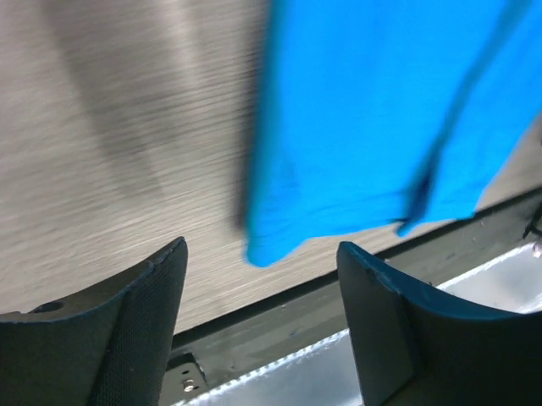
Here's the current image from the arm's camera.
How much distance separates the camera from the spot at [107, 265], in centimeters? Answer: 17.9 cm
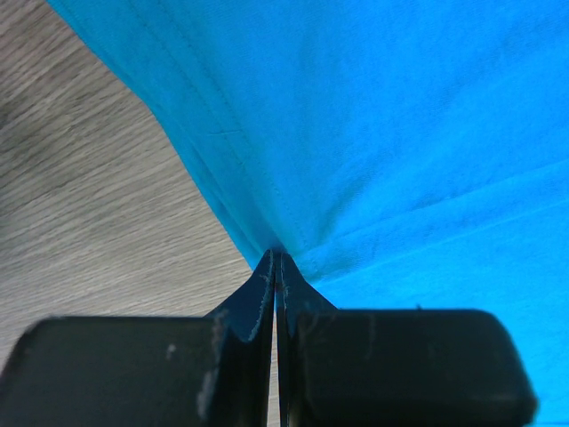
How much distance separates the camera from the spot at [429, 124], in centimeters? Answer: 11.7 cm
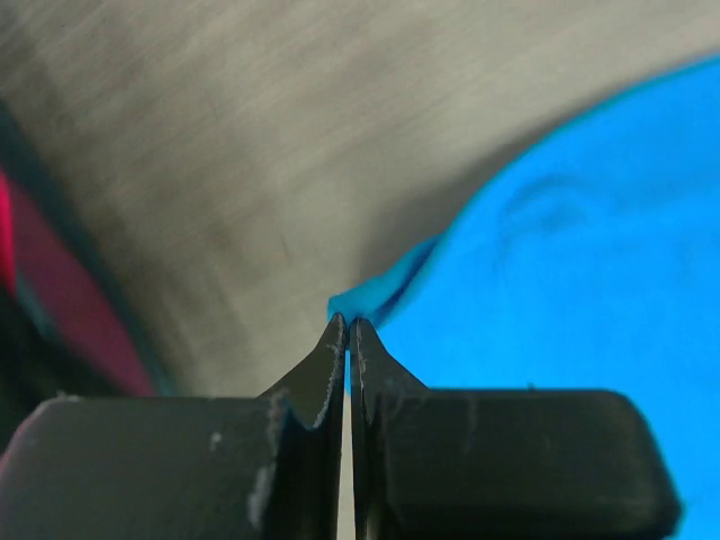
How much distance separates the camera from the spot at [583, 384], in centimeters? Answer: 20.8 cm
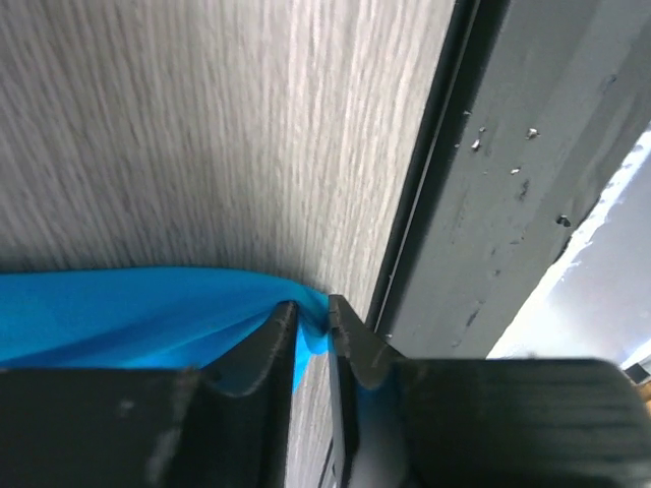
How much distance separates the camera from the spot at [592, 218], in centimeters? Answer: 22.5 cm
